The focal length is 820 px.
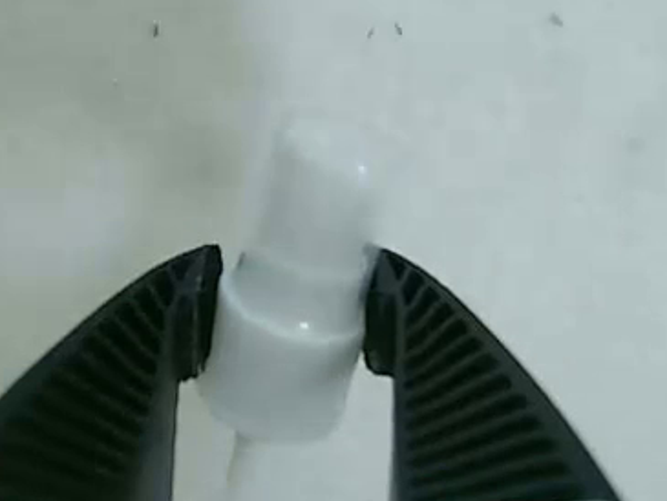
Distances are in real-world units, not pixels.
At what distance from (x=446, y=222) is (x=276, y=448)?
6.8cm

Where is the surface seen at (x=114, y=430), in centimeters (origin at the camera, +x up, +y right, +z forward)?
(-2.1, -2.6, 9.8)

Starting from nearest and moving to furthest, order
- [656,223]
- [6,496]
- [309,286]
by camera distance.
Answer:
[6,496] → [309,286] → [656,223]

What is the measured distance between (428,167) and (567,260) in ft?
0.126

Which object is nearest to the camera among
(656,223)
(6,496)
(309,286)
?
(6,496)

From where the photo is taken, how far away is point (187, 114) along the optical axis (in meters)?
0.163

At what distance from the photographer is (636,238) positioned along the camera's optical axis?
17.9cm

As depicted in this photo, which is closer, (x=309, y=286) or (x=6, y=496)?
(x=6, y=496)

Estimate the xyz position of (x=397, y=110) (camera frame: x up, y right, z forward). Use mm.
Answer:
(28, 13, 164)

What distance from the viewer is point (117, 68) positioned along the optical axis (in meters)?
0.160

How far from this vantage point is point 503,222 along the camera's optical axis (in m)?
0.176

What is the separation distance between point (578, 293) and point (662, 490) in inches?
2.40

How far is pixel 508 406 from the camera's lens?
0.334 feet

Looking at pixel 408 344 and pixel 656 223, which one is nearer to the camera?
pixel 408 344

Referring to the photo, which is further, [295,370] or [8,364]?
[8,364]

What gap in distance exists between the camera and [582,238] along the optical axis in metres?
0.179

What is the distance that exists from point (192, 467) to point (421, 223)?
0.080 metres

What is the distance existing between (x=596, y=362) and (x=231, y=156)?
0.096m

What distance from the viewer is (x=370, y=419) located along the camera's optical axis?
19.4 centimetres

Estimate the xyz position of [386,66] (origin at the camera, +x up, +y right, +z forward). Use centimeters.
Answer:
(3.6, 1.0, 16.0)

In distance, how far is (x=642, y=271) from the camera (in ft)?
0.600

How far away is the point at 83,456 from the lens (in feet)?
0.306

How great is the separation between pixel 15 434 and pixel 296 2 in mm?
96
